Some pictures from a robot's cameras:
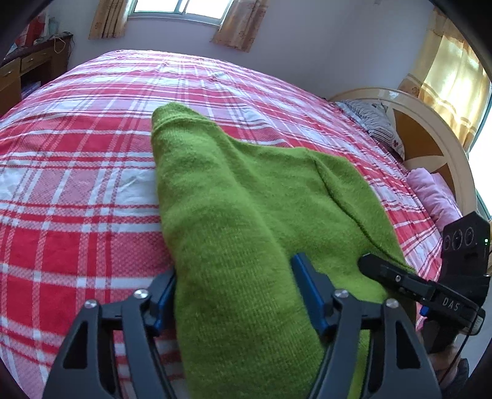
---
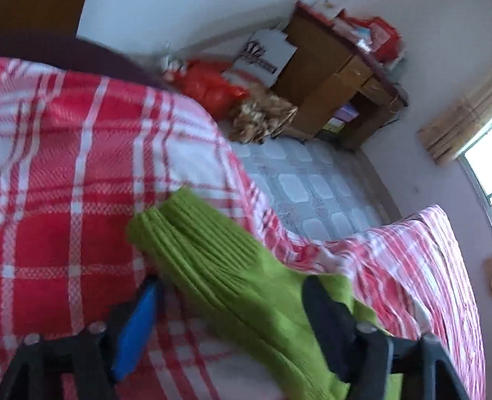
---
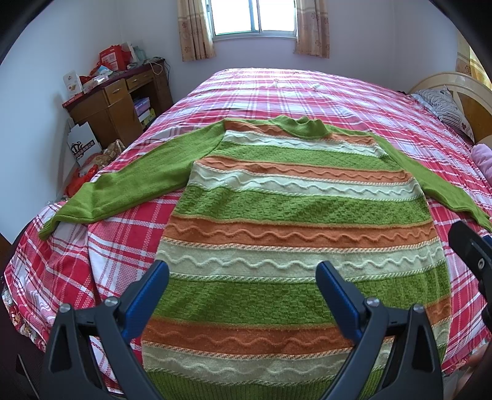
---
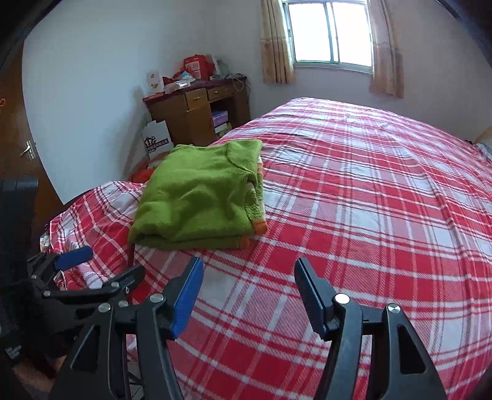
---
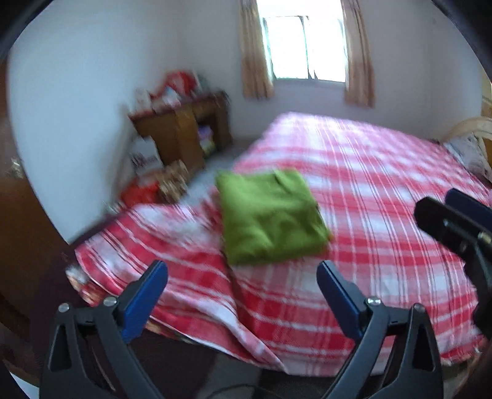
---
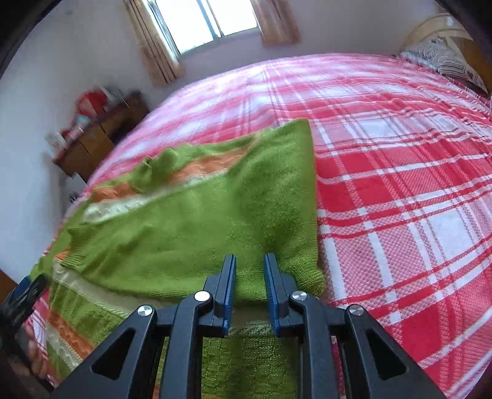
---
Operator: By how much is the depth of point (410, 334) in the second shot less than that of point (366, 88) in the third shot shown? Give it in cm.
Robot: 53.5cm
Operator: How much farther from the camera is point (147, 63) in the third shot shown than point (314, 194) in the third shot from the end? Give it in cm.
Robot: 97.3cm
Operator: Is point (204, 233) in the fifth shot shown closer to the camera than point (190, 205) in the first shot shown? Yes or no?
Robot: no
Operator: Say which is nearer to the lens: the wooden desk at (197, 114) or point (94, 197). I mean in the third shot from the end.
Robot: point (94, 197)
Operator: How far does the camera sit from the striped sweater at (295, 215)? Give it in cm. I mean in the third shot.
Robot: 21.0cm
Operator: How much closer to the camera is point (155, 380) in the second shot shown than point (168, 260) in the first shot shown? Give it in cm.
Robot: 2.8cm
